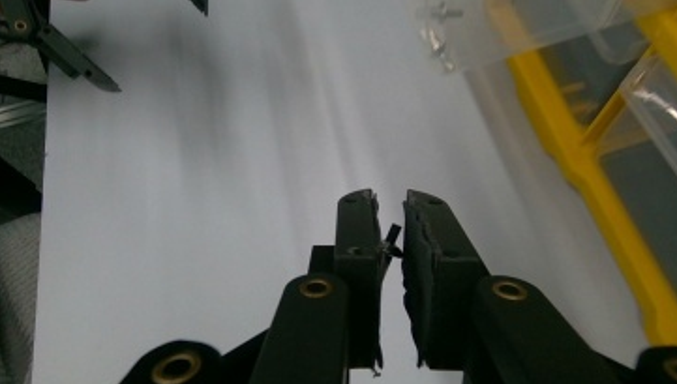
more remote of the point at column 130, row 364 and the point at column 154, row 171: The point at column 154, row 171
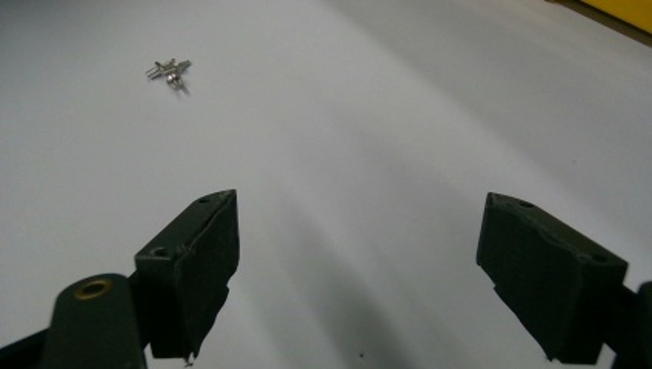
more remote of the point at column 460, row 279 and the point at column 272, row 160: The point at column 272, row 160
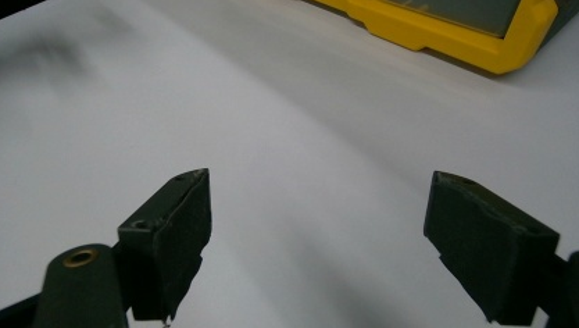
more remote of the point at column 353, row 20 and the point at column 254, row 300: The point at column 353, row 20
